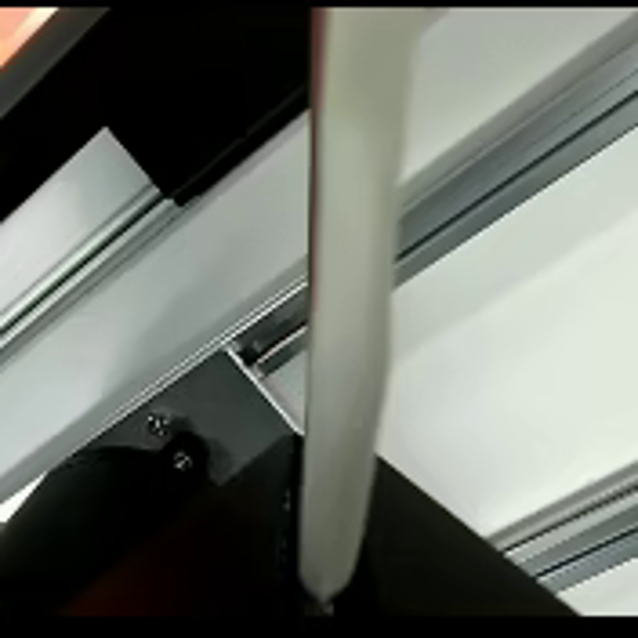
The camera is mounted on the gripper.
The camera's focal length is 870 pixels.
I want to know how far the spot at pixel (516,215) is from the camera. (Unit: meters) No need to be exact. 0.28 m
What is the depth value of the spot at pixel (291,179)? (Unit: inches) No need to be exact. 11 in
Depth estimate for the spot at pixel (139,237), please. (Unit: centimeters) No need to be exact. 31 cm
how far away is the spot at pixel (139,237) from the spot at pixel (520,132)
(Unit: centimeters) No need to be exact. 14 cm
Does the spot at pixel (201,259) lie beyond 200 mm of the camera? yes
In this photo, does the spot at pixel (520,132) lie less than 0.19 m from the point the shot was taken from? no
